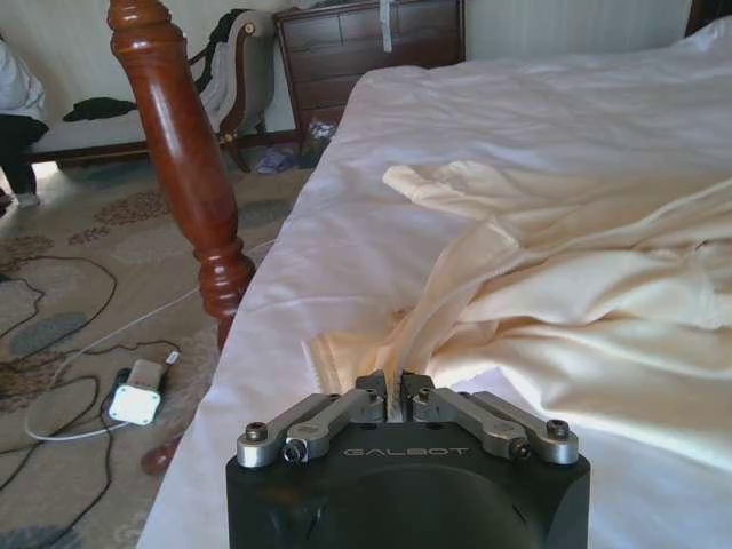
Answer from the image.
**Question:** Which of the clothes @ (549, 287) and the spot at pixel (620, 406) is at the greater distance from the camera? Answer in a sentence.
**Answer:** Comparing the spot at pixel (620, 406) and the clothes @ (549, 287), the more distant object is the clothes @ (549, 287).

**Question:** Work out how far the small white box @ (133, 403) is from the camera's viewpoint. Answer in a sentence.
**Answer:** The scene depth at the small white box @ (133, 403) is 43.3 inches.

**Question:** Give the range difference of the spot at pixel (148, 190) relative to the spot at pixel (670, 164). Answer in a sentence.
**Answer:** Along the optical axis, the spot at pixel (148, 190) is offset behind the spot at pixel (670, 164) by 91.2 inches.

